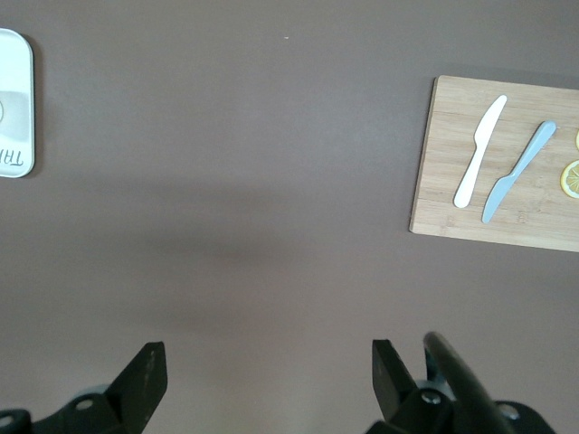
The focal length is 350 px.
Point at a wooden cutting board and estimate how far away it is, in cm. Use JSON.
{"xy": [536, 216], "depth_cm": 54.3}
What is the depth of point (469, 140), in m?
0.525
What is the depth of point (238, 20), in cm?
51.5
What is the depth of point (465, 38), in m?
0.511
